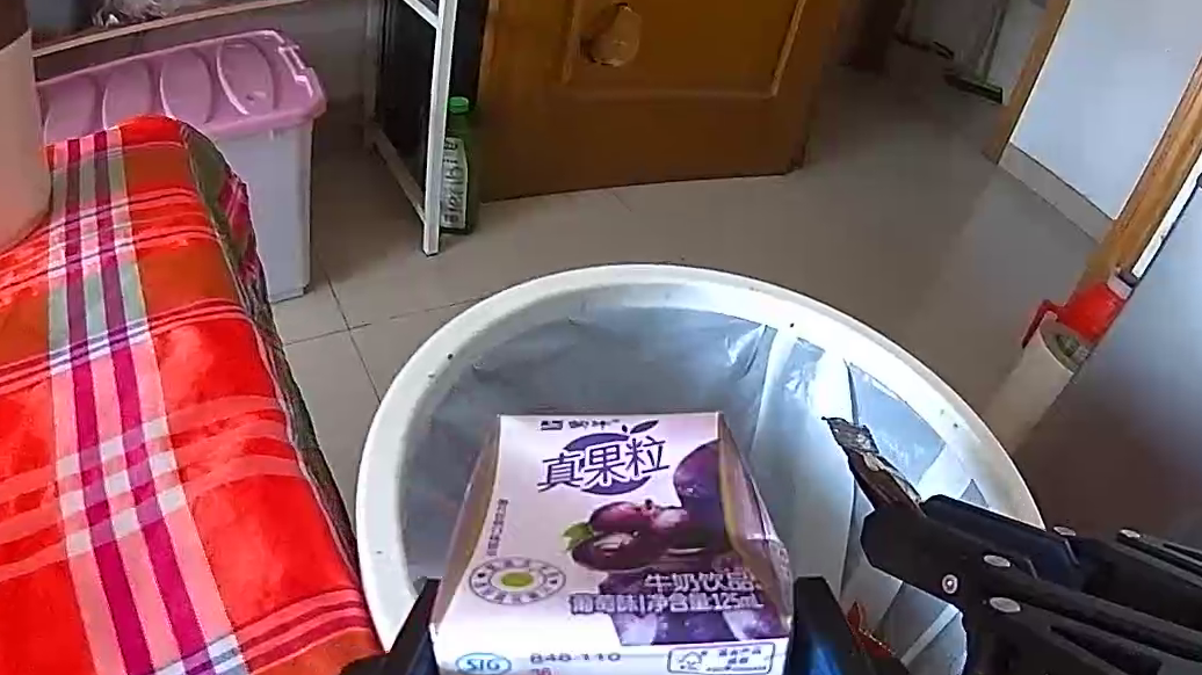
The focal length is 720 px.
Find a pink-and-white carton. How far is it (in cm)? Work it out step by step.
Position in the image: (608, 618)
Edge pixels: (436, 602), (788, 599)
Size in pixels = sqrt((788 - 436)^2 + (602 - 599)^2) = 352 px
Real size: about 5.2 cm
Depth = focal length * real size / size in pixels = 720 * 5.2 / 352 = 10.6 cm
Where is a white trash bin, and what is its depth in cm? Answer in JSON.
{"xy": [762, 357], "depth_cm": 31.4}
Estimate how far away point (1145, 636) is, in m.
0.109
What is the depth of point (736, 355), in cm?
31.4
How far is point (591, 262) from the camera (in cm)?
118.0
